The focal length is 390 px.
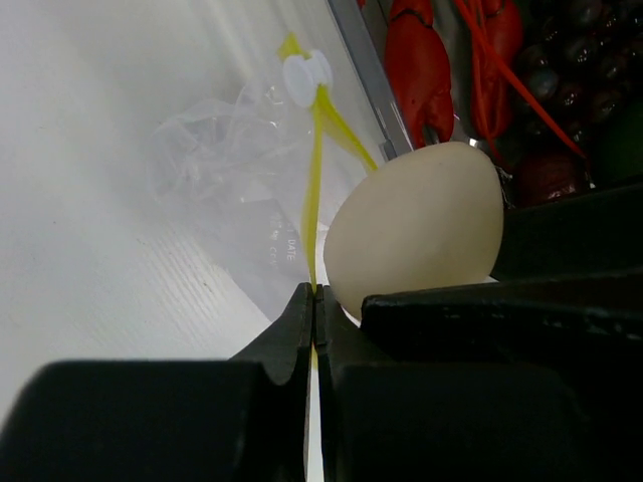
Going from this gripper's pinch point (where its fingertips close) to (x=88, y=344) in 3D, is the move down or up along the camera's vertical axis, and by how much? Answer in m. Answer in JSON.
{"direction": "down", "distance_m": 0.050}

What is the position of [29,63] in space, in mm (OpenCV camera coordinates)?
(-173, -107, 229)

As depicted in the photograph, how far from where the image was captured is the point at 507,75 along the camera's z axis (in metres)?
0.222

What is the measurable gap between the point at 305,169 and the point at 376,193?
0.163 metres

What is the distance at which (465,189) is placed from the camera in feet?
0.339

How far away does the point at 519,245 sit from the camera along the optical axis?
0.117 metres

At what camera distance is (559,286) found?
6.2cm

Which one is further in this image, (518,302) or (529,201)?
(529,201)

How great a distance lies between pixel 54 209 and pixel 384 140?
0.211 metres

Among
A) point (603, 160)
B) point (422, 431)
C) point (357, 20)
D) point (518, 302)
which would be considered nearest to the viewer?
point (422, 431)

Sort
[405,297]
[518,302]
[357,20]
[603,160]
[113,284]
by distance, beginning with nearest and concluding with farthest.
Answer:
[518,302] → [405,297] → [357,20] → [603,160] → [113,284]

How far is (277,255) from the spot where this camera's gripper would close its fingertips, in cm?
12.6

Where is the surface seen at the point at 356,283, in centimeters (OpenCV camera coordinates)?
(0.9, 1.1, 10.9)

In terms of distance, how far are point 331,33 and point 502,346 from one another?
238mm

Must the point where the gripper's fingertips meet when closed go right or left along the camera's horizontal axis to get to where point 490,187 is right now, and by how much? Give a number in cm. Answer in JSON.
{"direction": "right", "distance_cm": 4.8}

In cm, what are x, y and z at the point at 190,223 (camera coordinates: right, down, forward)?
(-8.8, -1.4, 26.0)

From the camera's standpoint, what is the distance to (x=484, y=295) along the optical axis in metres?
0.072

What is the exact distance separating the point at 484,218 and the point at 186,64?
0.213m

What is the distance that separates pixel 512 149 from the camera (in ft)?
0.862

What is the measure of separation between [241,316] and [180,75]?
0.164m

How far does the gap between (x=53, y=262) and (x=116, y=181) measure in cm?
6.8

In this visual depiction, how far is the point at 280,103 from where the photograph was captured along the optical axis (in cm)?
25.4

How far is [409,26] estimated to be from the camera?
0.734 ft

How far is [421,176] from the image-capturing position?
0.337ft

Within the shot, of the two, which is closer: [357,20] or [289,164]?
[357,20]

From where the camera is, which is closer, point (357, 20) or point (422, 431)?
point (422, 431)

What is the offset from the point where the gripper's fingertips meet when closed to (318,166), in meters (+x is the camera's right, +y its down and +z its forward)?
(-0.001, -0.072, 0.115)
